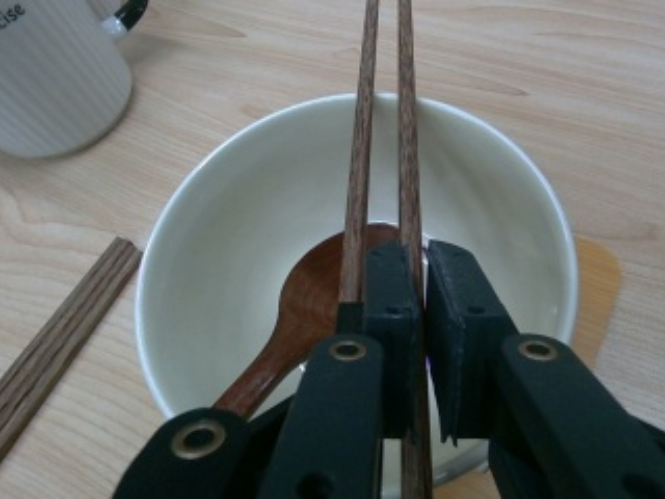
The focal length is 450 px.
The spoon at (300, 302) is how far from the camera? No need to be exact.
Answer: 14cm
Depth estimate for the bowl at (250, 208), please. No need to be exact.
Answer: 17cm
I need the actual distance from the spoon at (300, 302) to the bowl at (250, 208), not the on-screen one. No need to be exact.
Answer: 4cm
